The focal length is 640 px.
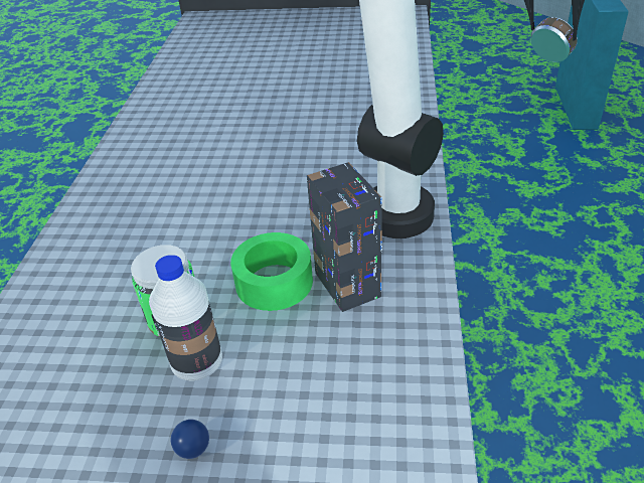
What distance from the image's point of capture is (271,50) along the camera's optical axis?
1554mm

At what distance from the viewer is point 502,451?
1.676 metres

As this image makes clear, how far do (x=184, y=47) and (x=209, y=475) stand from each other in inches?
46.68

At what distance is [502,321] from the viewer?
2.018 meters

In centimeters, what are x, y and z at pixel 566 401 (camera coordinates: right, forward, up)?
(68.3, 177.9, -44.9)

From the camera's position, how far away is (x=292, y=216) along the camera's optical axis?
1.050 metres

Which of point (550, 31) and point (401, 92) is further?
point (550, 31)

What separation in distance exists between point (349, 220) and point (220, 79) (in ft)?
2.607

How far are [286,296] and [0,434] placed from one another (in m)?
0.388

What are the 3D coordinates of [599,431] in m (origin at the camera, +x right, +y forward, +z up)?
(0.743, 1.704, -0.509)

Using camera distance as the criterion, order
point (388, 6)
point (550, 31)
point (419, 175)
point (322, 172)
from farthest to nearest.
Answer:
point (550, 31) > point (419, 175) > point (322, 172) > point (388, 6)

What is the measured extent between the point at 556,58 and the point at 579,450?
3.337 ft

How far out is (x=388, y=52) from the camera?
2.604 feet

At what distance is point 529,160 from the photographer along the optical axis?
268.8 cm

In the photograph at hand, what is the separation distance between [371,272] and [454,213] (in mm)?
1655

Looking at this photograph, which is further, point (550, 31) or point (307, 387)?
point (550, 31)

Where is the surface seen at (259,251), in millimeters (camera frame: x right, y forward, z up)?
(-93, 936, -14)

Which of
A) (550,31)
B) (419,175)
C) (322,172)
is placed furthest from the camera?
(550,31)

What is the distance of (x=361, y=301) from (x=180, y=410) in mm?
281

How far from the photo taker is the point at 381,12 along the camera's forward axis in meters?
0.754

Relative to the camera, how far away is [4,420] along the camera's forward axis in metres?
0.777

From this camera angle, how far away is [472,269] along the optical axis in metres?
2.207

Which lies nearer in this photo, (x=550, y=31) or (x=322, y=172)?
(x=322, y=172)
